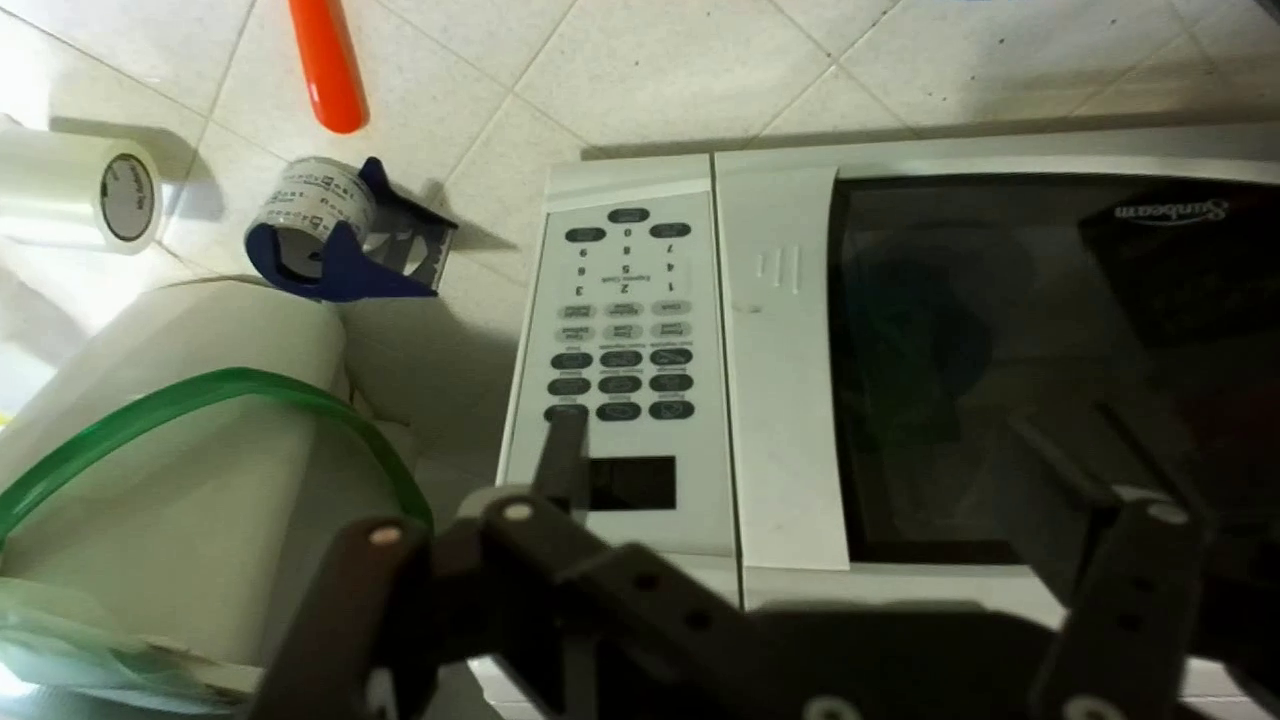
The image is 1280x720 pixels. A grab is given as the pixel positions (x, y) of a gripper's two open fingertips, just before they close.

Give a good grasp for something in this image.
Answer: [[250, 215], [387, 207]]

